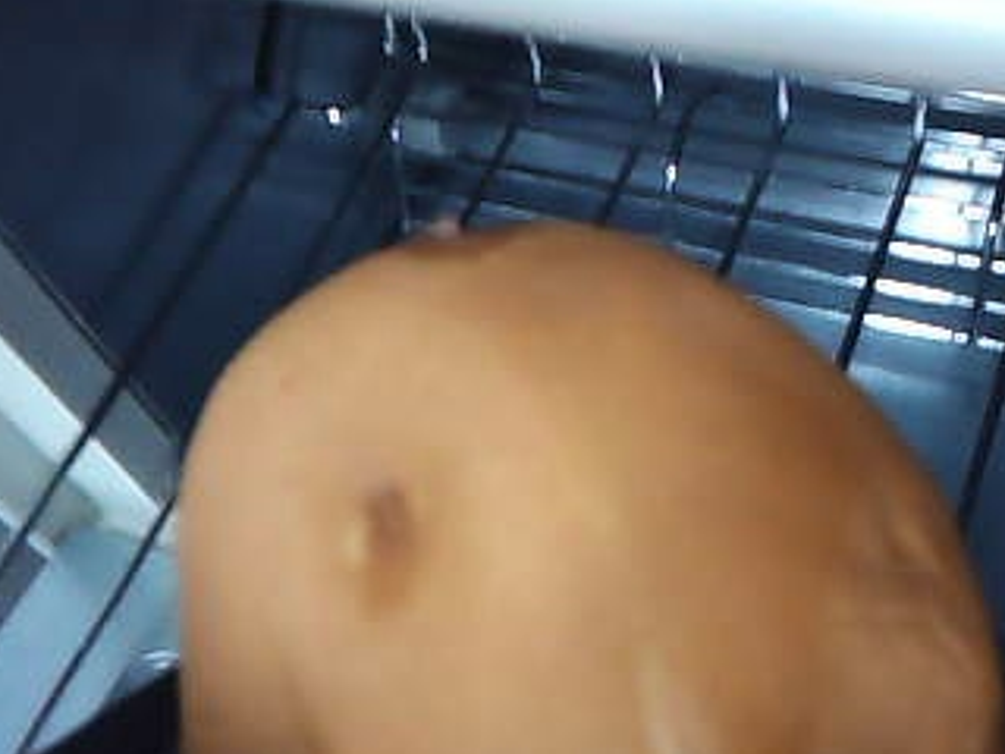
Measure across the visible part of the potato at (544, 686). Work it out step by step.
Physical span: about 5.4 cm
Endpoints: (180, 686), (1003, 686)
Span in pixels = 1003 - 180 = 823 px
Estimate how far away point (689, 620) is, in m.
0.077
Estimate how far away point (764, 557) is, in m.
0.080
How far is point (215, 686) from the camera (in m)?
0.089
